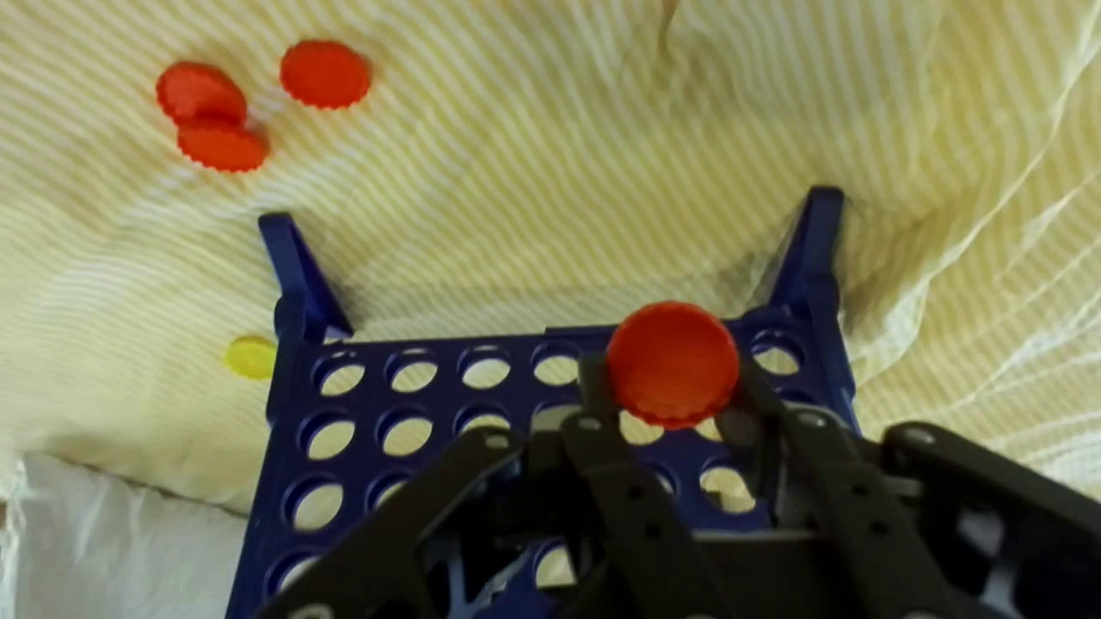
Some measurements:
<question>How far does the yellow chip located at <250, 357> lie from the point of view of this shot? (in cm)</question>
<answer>37</answer>
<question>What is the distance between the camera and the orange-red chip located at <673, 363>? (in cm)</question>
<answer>15</answer>
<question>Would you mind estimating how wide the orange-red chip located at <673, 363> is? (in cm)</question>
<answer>3</answer>
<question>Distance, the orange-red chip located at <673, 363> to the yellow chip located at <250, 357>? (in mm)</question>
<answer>303</answer>
